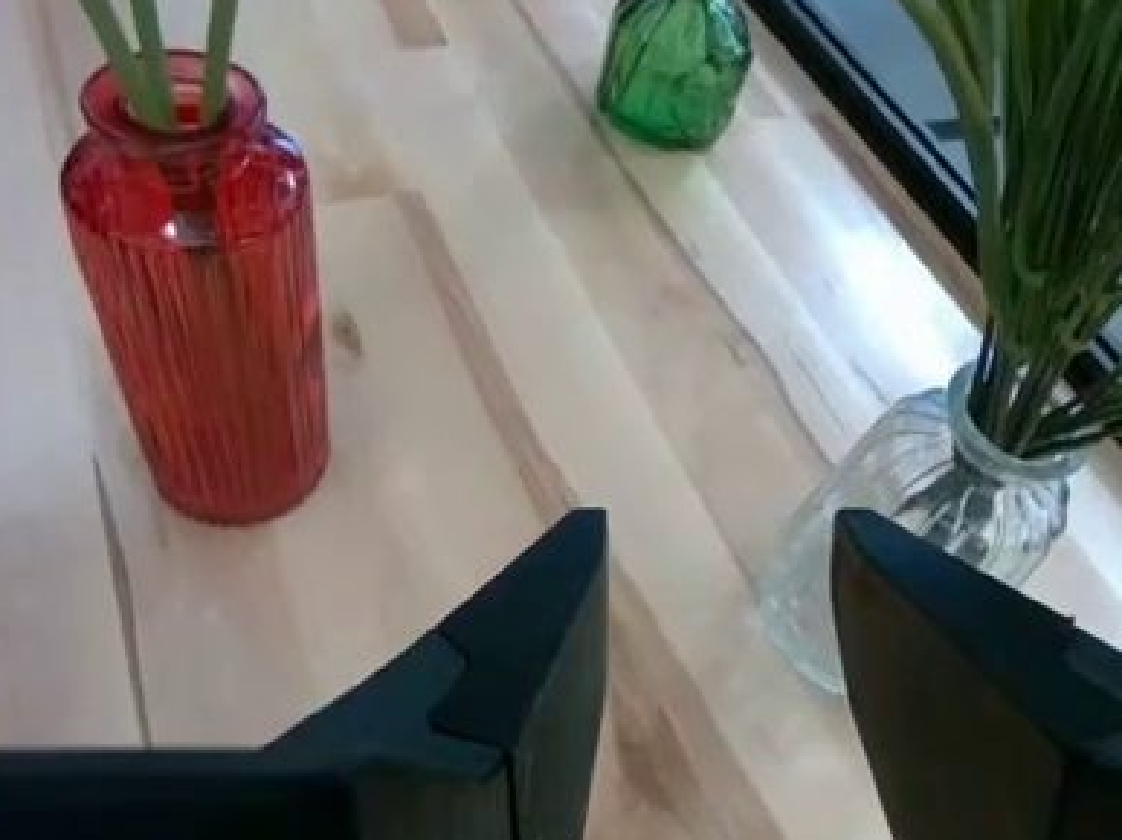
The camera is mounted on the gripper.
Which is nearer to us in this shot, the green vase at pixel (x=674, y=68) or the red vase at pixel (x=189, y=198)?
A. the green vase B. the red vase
B.

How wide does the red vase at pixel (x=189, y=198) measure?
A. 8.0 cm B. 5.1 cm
B.

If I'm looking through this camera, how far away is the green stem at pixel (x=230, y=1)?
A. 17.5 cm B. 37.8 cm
A.

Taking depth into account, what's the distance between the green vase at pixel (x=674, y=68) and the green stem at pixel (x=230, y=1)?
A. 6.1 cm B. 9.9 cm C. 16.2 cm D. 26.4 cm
D.

